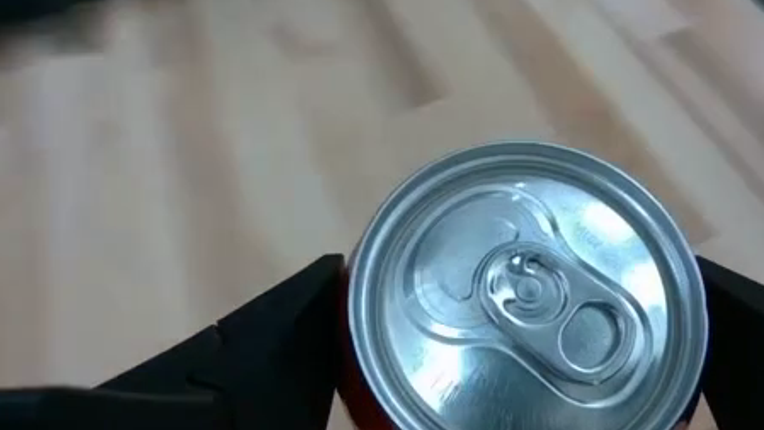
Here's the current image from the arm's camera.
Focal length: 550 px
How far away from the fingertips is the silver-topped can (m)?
approximately 0.024 m
